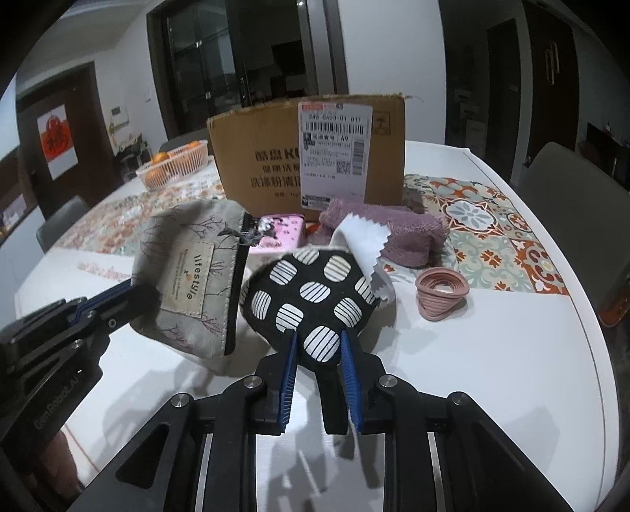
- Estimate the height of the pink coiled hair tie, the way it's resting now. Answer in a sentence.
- The pink coiled hair tie rises 2.2 cm from the tabletop.
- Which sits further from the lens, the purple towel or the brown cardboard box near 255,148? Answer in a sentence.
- In this photo, of the brown cardboard box near 255,148 and the purple towel, the more distant one is the brown cardboard box.
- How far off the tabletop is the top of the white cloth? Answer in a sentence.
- Measured up from the tabletop, the highest point of the white cloth is at 7.7 cm.
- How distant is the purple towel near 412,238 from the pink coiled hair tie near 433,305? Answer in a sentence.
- The actual distance between the pink coiled hair tie near 433,305 and the purple towel near 412,238 is close to 6.1 cm.
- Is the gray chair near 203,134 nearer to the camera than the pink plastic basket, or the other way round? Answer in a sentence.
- Measured from the camera, the closer of the pink plastic basket and the gray chair near 203,134 is the pink plastic basket.
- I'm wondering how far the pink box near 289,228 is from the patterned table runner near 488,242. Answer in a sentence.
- In the real scene, the patterned table runner near 488,242 and the pink box near 289,228 are separated by 23.4 cm, point to point.
